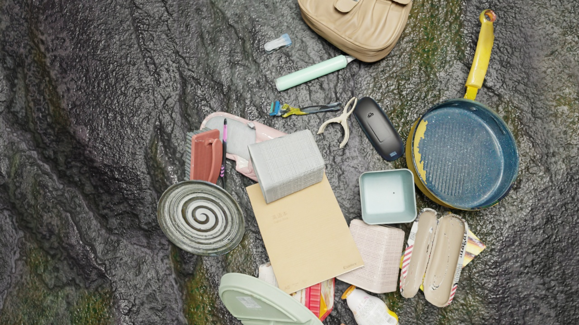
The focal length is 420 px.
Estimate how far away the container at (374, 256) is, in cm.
74.9
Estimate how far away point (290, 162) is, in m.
0.689
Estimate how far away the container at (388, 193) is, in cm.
74.5
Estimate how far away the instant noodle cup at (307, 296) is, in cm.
77.6
